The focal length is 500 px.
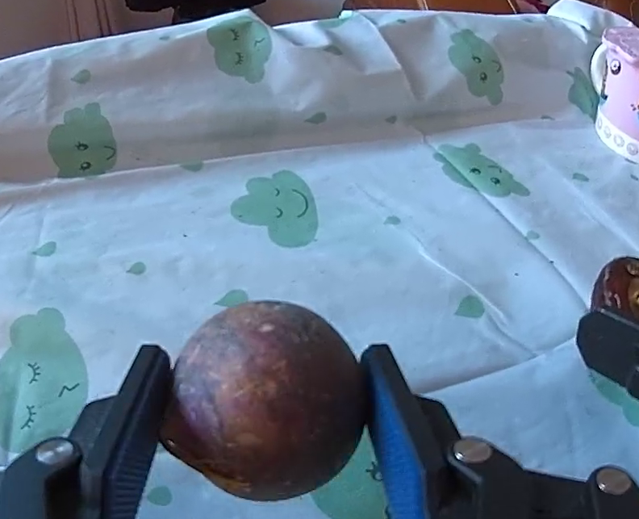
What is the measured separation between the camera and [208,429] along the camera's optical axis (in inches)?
3.78

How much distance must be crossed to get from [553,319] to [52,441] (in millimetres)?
192

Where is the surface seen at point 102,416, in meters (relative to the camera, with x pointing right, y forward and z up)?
(-0.042, 0.087, -0.032)

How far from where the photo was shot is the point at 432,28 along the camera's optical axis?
1.132 ft

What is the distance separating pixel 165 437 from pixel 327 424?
36mm

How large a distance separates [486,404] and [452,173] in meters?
0.156

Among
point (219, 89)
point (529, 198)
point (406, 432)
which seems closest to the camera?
point (406, 432)

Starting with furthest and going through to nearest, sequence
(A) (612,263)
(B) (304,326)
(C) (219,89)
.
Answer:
(C) (219,89) > (A) (612,263) > (B) (304,326)

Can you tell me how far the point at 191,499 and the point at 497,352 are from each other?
0.412 ft

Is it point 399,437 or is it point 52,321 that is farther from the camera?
point 52,321

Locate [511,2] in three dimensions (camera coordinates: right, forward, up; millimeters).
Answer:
(510, 1070, 639)

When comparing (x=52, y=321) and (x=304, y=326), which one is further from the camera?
(x=52, y=321)

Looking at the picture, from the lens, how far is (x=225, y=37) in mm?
309

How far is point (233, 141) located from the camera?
0.293m

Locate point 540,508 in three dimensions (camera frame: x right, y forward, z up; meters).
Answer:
(0.039, 0.071, -0.043)

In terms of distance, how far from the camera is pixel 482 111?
0.335m

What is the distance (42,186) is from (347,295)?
194 millimetres

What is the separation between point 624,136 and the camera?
314 mm

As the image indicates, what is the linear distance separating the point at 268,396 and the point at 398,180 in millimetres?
202

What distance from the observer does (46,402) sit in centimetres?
15.7

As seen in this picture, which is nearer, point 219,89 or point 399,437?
point 399,437

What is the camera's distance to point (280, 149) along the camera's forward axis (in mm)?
300

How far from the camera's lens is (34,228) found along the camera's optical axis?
23.2cm
